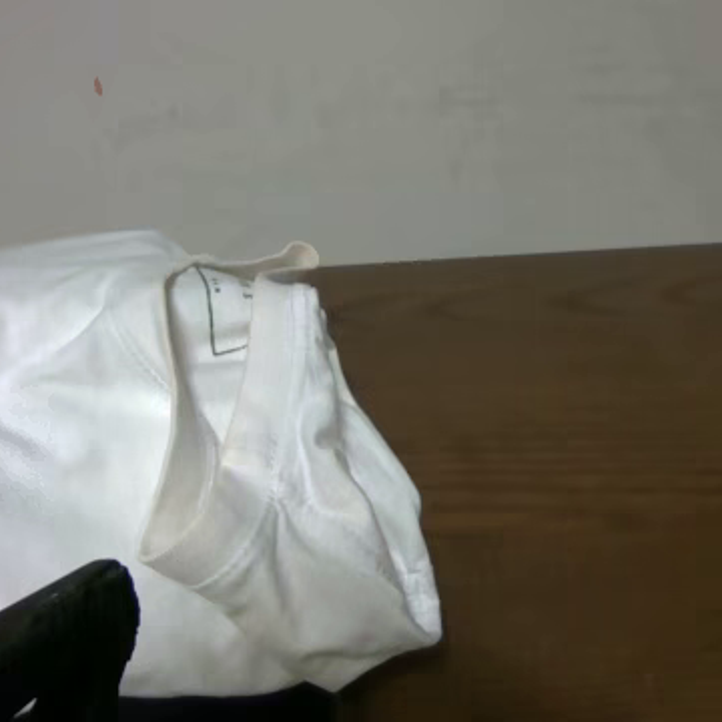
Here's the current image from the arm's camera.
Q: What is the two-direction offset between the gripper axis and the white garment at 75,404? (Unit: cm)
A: 11.4 centimeters to the left / 2.8 centimeters down
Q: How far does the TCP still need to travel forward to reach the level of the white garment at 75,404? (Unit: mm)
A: ~104 millimeters
